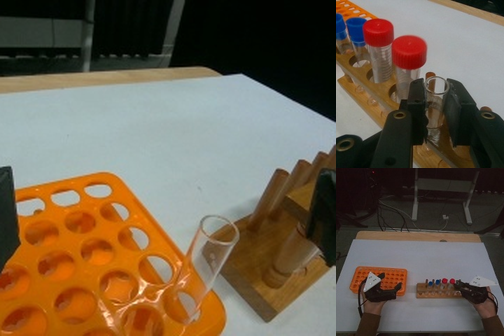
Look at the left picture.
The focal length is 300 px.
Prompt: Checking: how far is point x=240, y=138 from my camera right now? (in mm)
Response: Around 420 mm.

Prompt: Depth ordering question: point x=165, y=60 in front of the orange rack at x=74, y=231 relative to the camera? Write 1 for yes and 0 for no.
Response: 0

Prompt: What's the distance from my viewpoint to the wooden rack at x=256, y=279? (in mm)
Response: Its depth is about 214 mm.

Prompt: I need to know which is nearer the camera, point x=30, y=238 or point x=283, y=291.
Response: Point x=30, y=238 is closest.

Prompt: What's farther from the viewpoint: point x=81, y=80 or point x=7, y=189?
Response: That would be point x=81, y=80.

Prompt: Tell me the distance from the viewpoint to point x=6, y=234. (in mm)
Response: 75 mm or so.

